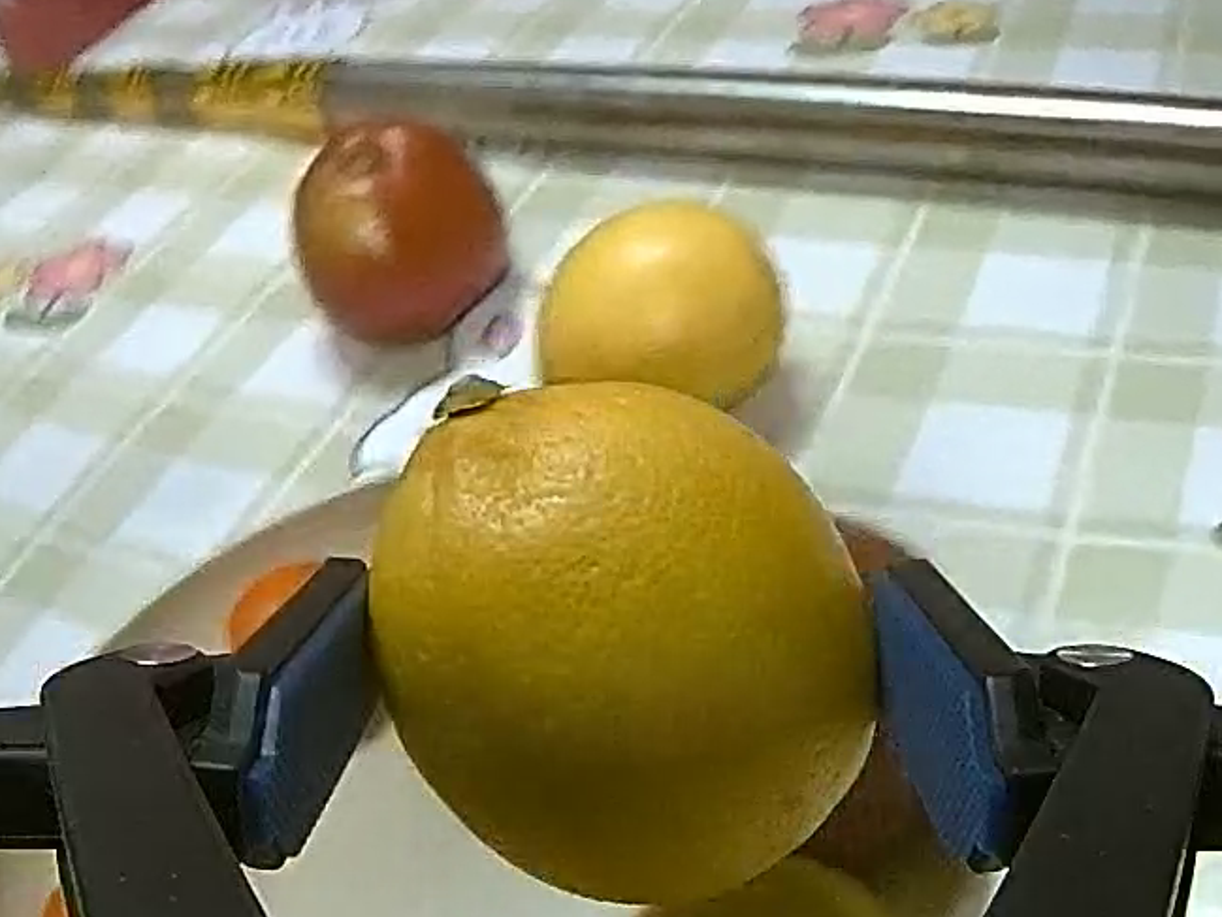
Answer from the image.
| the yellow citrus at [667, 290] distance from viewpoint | 32.3cm |
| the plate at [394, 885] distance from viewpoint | 25.0cm |
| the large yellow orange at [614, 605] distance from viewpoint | 11.3cm |
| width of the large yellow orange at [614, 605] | 4.4cm |
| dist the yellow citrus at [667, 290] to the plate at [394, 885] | 14.5cm |
